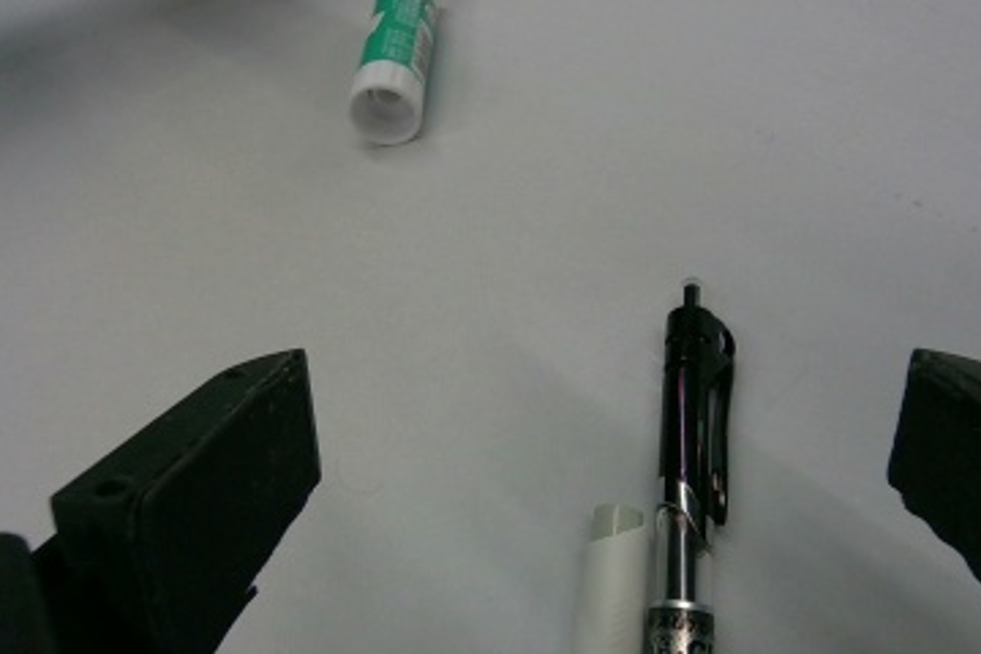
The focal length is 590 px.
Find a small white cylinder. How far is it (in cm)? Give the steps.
Pixel: (388, 88)
Opposite edges: (361, 65), (426, 75)
Apparent size = √((426 − 361)² + (75 − 65)²) = 66 px
Physical size ≈ 2.3 cm
Distance = focal length × physical size / apparent size = 590 × 2.3 / 66 = 20.6 cm
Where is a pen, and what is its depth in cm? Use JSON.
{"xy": [698, 341], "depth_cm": 14.0}
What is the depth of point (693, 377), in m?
0.14
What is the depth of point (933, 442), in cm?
7.9
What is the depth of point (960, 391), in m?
0.07
